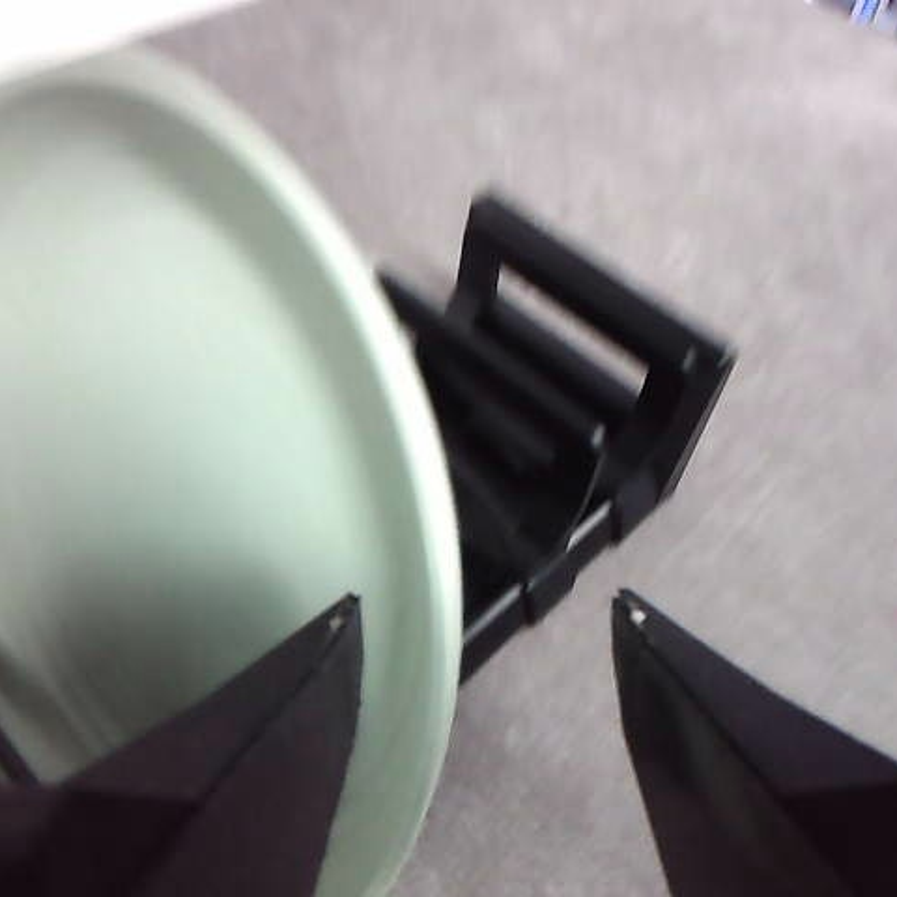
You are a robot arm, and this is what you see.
Along the tool axis, the green plate at <122, 374> sits beyond the tool tip by 3.3 inches.
For a straight-on approach to the green plate at <122, 374>, shift the end effector 3.5 inches to the left and 0.7 inches up.
Depth-wise, along the approach, the rack at <587, 374> lies in front of the fingers by 7.7 inches.
The left-right offset of the rack at <587, 374> with respect to the end effector is 1.5 inches to the right.
